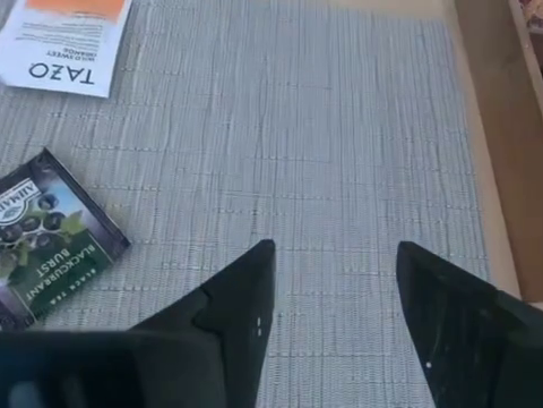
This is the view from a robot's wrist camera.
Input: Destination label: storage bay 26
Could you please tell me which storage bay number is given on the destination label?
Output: The label gives storage bay 26.
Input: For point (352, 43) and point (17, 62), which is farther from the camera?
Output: Point (352, 43)
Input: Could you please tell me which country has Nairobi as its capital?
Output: Nairobi is the capital of Kenya.
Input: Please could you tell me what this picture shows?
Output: It shows a close view from above of a black gripper over a woven surface, with tea packets on the left and the edge of a wooden container on the right.
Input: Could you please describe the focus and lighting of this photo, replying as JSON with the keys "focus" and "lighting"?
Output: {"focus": "slightly soft", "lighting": "fairly even and bright enough to see clearly"}
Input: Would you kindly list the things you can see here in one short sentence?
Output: I can see two tea sachets, a woven grey mat, part of a wooden box and black gripper fingers.
